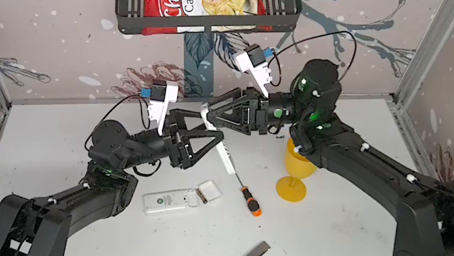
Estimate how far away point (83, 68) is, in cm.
119.9
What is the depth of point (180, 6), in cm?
88.9
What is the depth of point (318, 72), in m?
0.679
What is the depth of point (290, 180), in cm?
102.1
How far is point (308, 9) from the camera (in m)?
1.064
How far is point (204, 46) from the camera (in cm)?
115.6
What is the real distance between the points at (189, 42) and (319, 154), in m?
0.575
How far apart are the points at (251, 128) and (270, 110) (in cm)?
4.3
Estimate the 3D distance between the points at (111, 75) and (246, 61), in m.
0.604
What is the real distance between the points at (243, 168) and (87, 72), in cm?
52.2
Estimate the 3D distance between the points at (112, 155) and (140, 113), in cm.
14.0
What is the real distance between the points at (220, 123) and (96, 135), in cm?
21.1
